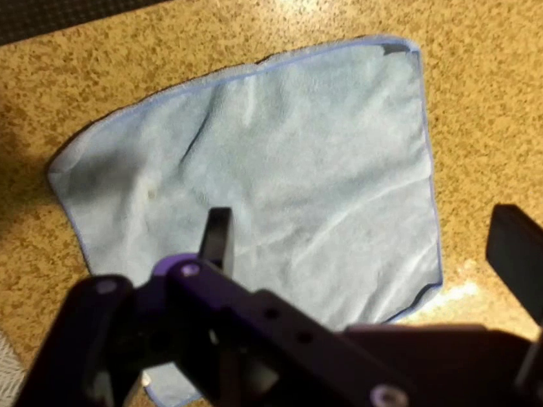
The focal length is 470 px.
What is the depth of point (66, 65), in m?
0.427
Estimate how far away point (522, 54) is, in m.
0.532
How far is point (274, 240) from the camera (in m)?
0.528
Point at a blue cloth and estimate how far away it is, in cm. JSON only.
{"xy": [297, 166], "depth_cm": 50.8}
